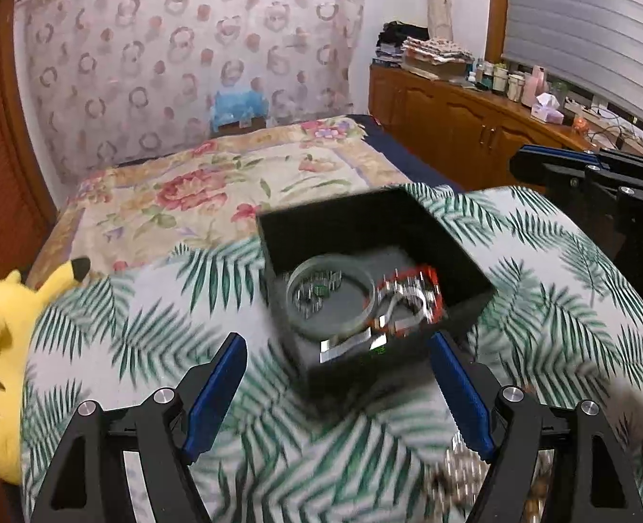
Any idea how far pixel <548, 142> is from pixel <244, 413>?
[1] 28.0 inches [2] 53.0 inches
[2]
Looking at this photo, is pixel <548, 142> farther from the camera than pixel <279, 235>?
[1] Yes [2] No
[1]
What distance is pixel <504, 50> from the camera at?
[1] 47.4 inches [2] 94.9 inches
[1]
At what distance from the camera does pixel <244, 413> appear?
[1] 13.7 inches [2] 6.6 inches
[2]
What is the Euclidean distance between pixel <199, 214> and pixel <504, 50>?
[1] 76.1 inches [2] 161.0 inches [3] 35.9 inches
[1]
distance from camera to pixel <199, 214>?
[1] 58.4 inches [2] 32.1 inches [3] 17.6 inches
[2]
